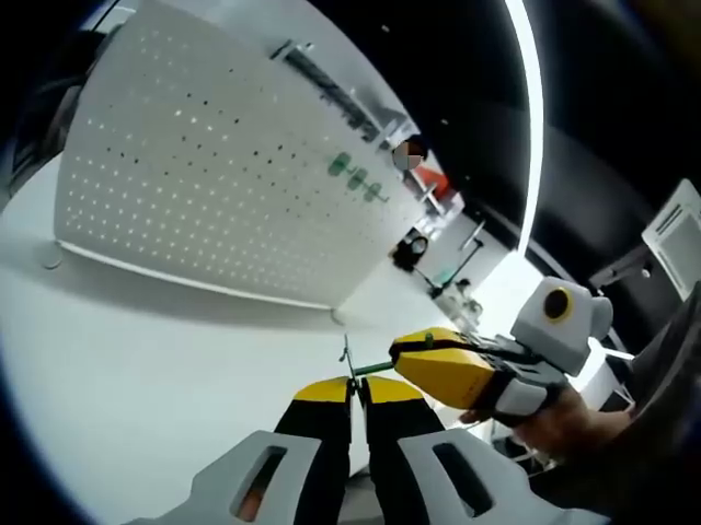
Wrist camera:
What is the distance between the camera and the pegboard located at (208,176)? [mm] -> about 254 millimeters
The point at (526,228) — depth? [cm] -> about 345.2 centimeters
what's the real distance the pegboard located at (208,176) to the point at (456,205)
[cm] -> about 552.7 centimeters
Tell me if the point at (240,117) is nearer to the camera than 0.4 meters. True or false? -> true
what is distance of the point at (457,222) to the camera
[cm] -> about 534.2 centimeters
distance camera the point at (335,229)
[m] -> about 0.455 meters
